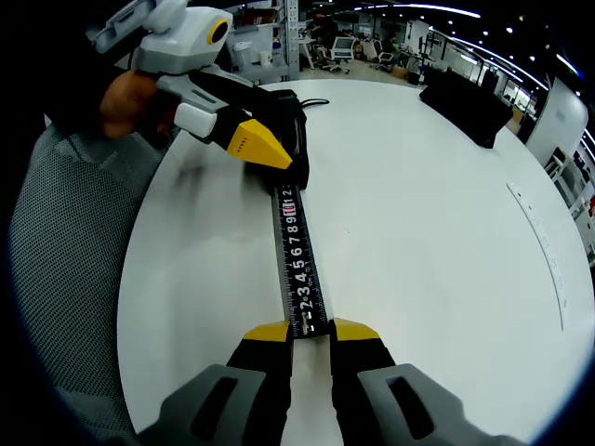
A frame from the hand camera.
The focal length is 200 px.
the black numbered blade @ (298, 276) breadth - 2.3 cm.
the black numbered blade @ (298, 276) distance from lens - 12.4 cm.
